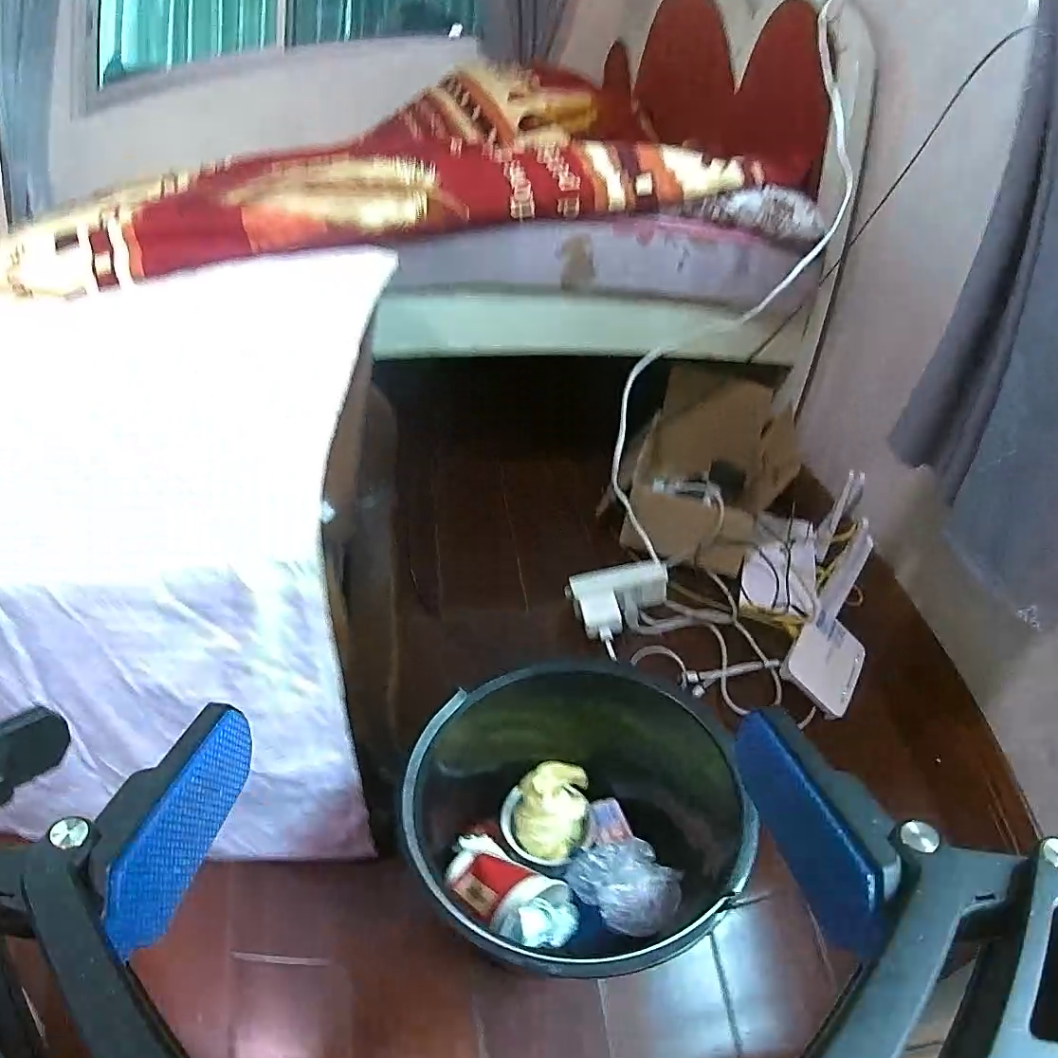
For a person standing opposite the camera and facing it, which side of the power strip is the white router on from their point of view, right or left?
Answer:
left
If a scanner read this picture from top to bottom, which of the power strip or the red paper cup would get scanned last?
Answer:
the red paper cup
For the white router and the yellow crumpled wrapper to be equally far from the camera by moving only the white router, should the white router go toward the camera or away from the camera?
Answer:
toward the camera
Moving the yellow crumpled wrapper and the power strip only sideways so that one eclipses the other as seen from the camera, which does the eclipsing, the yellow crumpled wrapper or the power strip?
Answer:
the yellow crumpled wrapper
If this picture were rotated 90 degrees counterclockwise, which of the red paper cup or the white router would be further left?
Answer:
the white router
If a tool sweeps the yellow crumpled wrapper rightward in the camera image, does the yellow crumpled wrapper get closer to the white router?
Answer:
yes
